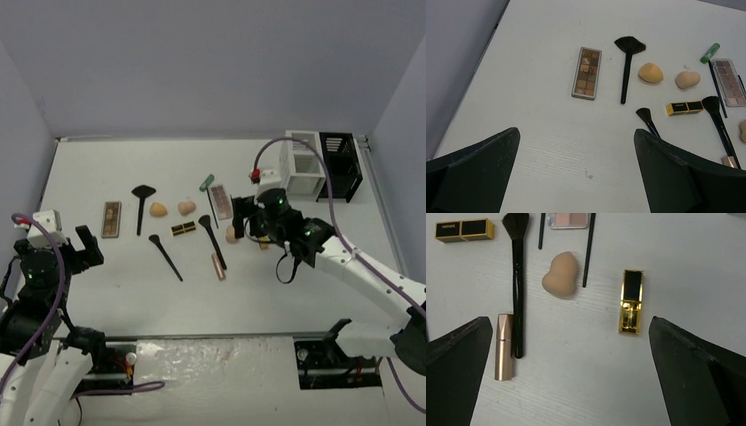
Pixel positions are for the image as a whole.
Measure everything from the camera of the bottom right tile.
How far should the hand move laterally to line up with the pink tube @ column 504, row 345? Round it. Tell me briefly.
Looks like 0.08 meters to the left.
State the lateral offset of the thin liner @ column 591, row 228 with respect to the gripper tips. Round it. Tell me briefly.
Close to 0.03 meters to the right.
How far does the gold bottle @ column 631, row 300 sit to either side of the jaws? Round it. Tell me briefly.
0.07 meters to the right, roughly.
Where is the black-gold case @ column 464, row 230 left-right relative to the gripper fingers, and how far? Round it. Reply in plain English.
0.14 meters to the left to line up with the black-gold case @ column 464, row 230.
